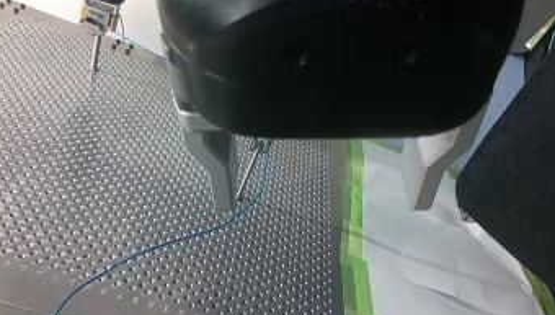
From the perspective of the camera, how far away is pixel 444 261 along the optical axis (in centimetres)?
94.4

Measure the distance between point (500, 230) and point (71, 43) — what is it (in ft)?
3.296

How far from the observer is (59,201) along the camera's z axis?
2.345 feet

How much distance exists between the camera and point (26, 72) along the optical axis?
36.47 inches

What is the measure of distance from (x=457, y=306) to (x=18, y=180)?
28.93 inches

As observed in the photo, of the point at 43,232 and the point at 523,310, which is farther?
the point at 523,310

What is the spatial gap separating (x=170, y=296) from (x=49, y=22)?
739mm

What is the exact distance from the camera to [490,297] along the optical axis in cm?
90.4

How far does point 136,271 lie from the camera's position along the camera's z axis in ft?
2.180

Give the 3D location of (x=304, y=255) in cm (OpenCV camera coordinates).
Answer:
(4.4, 16.1, 80.8)

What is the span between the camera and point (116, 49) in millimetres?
1106

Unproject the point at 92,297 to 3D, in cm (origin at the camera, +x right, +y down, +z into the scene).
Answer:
(-22.9, 17.4, 61.1)

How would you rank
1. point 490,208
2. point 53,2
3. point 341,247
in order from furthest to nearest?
point 53,2, point 490,208, point 341,247

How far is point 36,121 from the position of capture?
2.729 ft

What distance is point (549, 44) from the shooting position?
145.2 cm

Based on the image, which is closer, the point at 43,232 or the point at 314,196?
the point at 43,232

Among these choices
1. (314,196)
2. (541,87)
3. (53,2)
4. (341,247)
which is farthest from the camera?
(53,2)

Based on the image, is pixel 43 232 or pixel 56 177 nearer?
pixel 43 232

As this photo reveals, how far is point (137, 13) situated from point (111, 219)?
985 mm

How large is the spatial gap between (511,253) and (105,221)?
2.746 ft

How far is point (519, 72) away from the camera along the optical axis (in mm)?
1509

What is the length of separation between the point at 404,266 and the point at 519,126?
41.8 cm

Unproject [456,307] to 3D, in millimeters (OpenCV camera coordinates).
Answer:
(309, 260, 845)
